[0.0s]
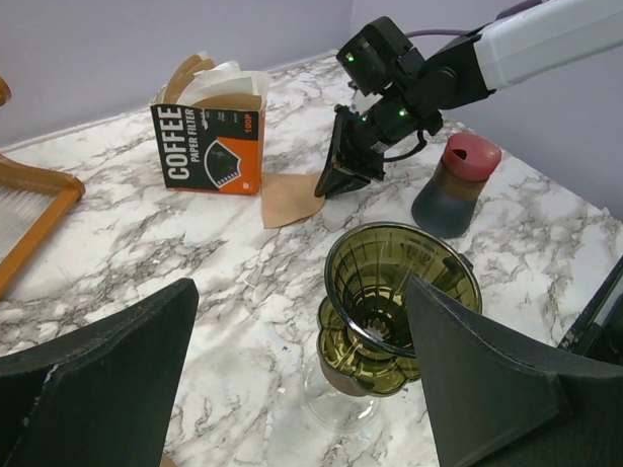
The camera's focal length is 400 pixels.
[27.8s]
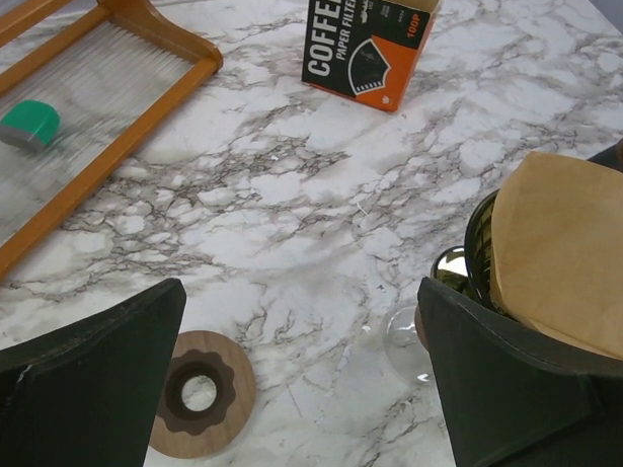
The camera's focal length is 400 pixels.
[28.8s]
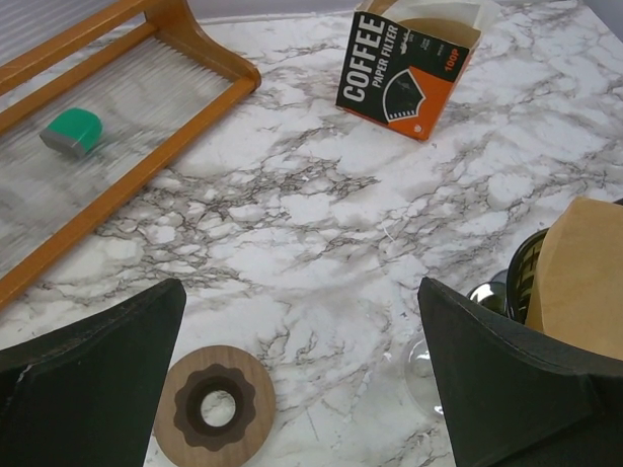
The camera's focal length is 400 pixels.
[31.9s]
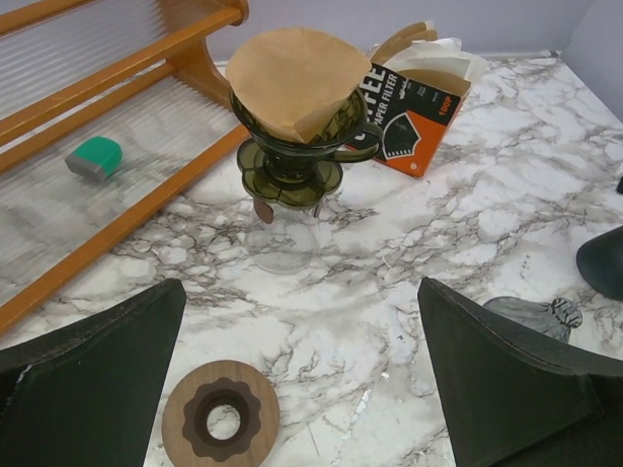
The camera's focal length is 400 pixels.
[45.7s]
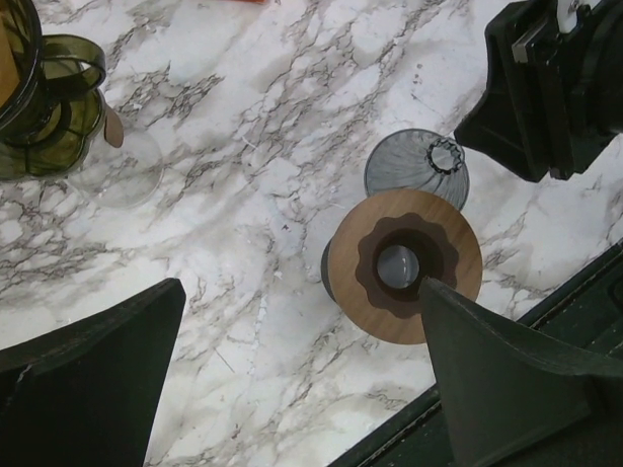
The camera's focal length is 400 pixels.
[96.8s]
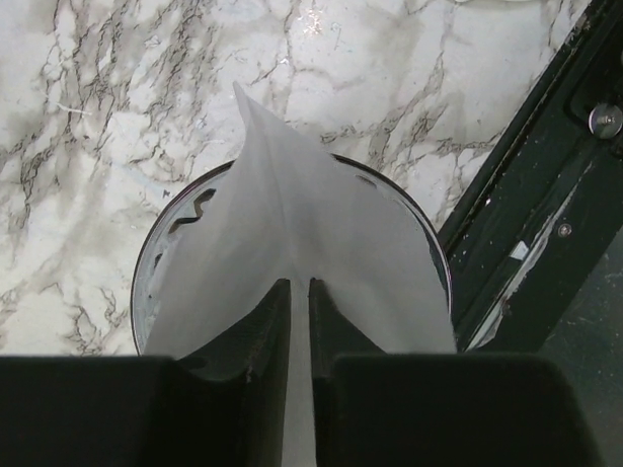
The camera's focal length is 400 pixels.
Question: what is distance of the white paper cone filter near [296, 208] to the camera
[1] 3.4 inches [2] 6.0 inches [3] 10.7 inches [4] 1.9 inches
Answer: [2]

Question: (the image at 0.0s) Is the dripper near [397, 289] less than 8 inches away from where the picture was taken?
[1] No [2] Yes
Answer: [1]

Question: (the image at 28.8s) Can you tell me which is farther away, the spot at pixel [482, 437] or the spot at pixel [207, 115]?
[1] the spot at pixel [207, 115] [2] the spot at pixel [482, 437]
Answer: [1]

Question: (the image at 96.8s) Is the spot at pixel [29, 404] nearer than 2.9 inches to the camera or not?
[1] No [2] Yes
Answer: [2]

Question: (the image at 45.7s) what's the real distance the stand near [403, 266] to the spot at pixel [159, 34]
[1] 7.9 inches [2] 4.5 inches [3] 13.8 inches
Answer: [3]

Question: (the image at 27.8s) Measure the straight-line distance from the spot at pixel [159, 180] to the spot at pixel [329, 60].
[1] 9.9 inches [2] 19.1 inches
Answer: [1]

